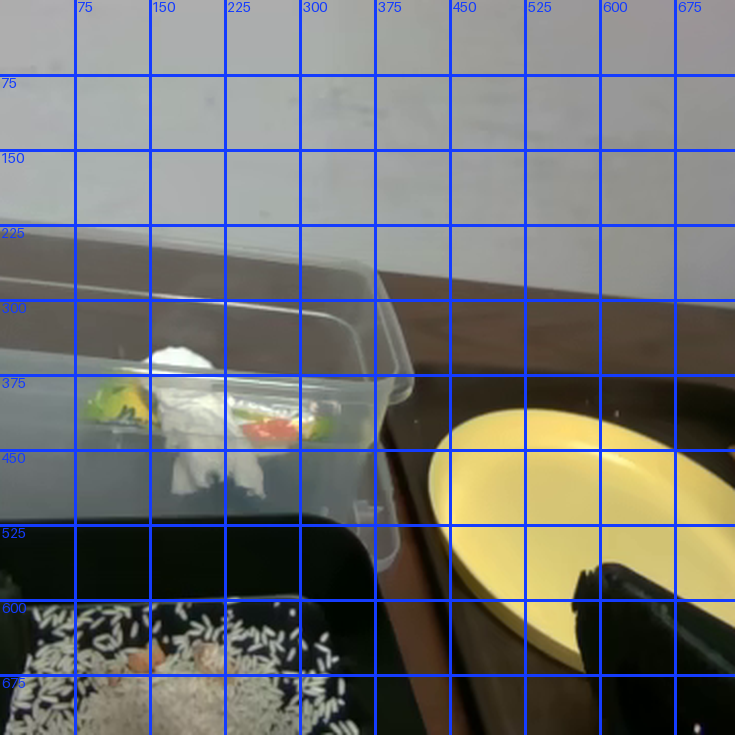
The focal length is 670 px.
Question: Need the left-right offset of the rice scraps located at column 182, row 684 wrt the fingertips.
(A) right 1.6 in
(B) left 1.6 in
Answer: B

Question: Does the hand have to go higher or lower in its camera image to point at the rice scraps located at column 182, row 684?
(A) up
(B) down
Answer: B

